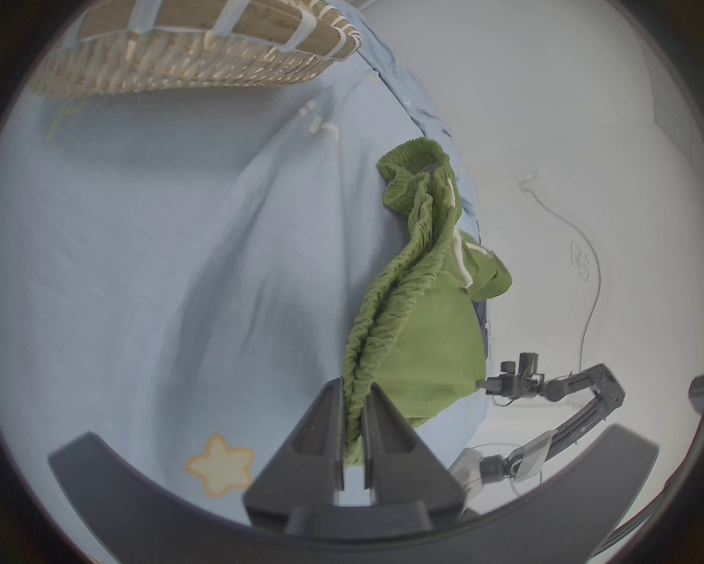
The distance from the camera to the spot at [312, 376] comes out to 108 millimetres.
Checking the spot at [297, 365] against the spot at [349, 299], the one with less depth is the spot at [297, 365].
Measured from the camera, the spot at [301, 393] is 100 millimetres away.
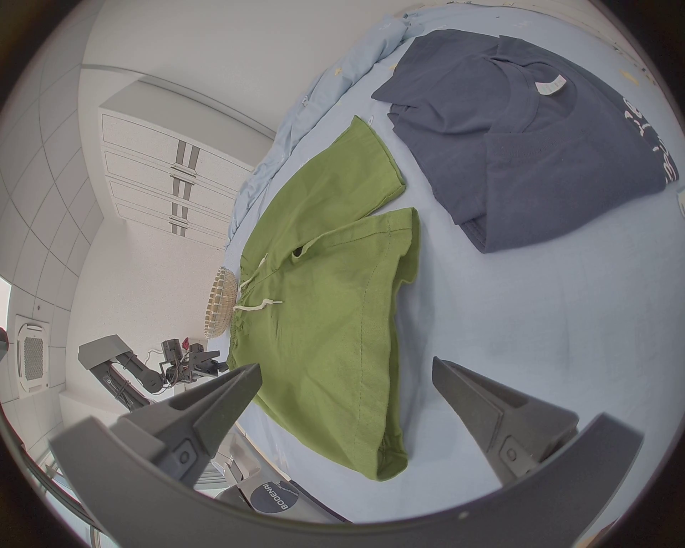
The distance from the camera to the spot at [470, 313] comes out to 110 millimetres.
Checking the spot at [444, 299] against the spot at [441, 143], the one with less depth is the spot at [444, 299].
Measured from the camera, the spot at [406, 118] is 193 millimetres away.
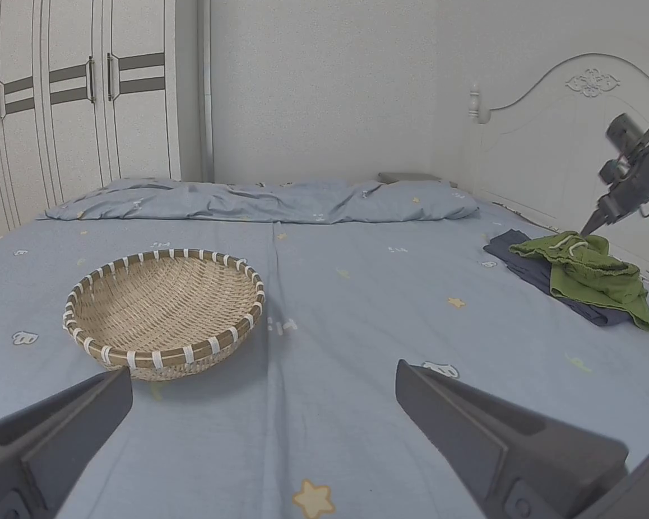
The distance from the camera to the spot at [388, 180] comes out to 1768 millimetres.
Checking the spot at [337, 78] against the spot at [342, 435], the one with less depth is the spot at [342, 435].
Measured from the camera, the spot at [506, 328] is 466 millimetres away.
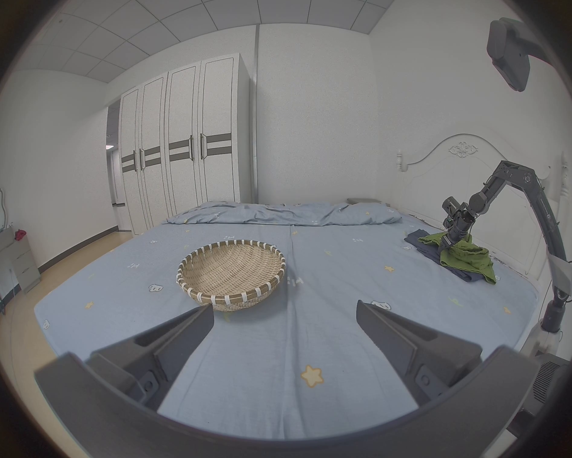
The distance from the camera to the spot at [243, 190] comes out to 1535 millimetres.
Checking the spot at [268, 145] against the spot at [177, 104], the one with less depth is the spot at [177, 104].
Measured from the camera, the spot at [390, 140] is 1384 millimetres away.
